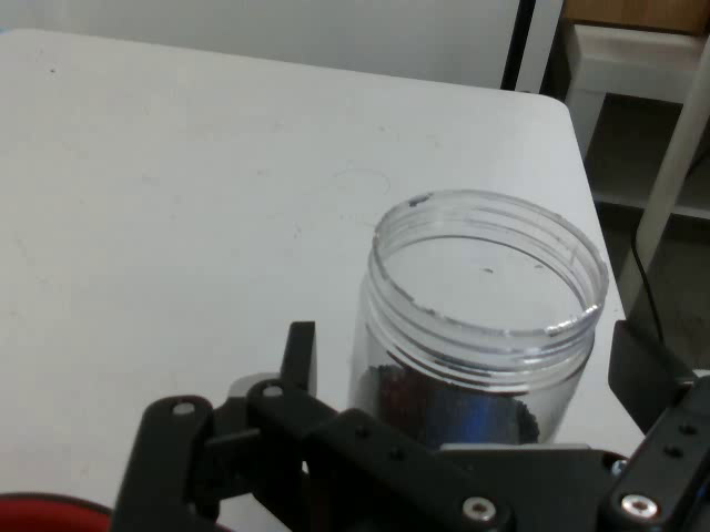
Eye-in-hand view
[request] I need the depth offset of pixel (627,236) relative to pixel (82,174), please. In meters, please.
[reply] 0.922
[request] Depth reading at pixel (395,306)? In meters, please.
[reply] 0.159
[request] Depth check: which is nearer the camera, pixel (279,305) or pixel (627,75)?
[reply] pixel (279,305)
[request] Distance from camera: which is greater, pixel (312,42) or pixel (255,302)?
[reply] pixel (312,42)
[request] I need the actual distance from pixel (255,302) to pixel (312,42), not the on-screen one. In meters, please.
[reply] 0.789
